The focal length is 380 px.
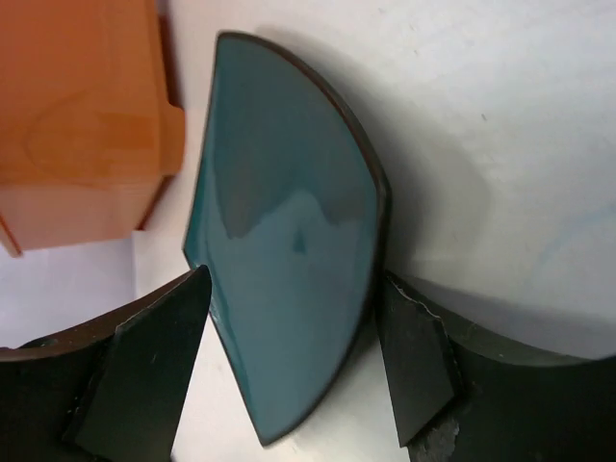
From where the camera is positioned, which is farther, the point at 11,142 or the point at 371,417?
the point at 11,142

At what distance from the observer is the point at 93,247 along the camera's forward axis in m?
0.701

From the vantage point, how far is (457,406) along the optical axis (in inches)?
2.75

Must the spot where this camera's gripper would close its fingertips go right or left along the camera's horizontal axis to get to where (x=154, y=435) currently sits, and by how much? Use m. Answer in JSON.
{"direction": "left", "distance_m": 0.034}

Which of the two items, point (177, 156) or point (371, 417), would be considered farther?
point (177, 156)

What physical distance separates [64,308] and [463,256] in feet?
2.496

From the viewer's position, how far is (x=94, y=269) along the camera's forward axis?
0.705m

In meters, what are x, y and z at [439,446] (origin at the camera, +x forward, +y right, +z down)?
(0.080, 0.028, 0.045)

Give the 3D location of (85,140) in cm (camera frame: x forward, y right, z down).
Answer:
(31.4, -18.8, -8.1)

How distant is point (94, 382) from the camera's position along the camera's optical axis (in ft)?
0.231

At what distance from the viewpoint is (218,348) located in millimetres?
319

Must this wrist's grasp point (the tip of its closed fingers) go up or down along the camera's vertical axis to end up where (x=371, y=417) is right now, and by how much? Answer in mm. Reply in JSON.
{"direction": "down", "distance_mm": 61}

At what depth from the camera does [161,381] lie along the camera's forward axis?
10.1cm

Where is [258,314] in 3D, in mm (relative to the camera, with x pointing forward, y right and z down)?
(206, -27, 42)

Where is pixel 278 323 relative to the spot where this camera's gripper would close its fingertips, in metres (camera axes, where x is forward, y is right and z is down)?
(0.039, -0.008, 0.027)

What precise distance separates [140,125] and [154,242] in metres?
0.216

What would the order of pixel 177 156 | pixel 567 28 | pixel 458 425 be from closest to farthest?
pixel 458 425 → pixel 567 28 → pixel 177 156

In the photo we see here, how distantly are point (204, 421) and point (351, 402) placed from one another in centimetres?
25.6

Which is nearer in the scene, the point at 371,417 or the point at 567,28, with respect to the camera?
the point at 567,28

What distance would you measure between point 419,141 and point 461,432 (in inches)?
3.66

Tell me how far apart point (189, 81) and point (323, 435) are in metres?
0.309

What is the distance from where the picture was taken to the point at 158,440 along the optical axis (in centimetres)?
9.9

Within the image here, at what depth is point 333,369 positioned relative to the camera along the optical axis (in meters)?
0.151

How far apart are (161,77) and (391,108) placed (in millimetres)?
296

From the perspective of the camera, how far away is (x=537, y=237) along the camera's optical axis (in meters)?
0.099

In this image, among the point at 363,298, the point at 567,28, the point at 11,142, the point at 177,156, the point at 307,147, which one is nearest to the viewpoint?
the point at 567,28

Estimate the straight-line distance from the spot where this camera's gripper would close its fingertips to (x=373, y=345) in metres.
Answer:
0.044
